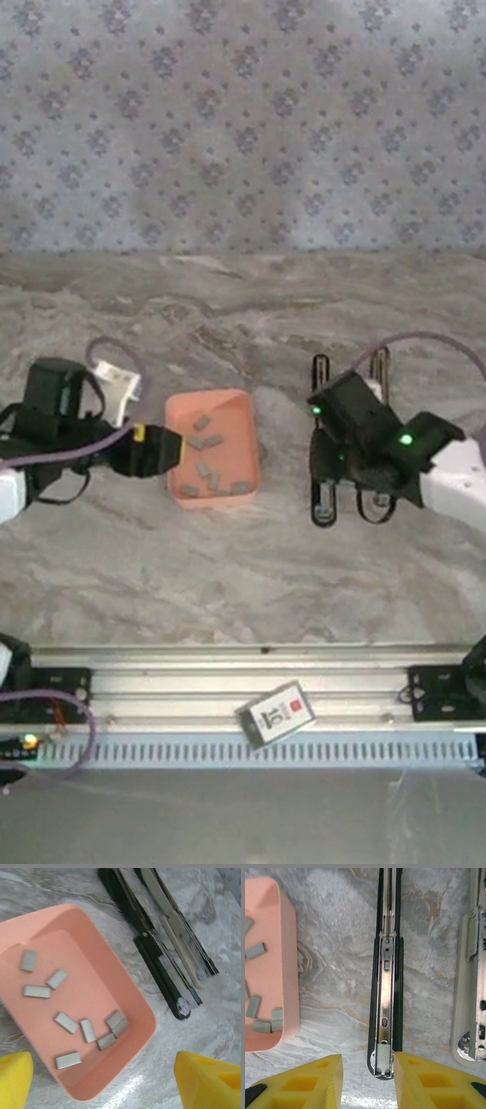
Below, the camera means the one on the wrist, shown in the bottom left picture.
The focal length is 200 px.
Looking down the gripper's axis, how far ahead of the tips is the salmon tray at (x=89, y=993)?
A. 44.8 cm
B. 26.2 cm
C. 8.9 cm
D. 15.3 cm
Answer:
D. 15.3 cm
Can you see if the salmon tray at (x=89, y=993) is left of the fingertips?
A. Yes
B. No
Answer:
A. Yes
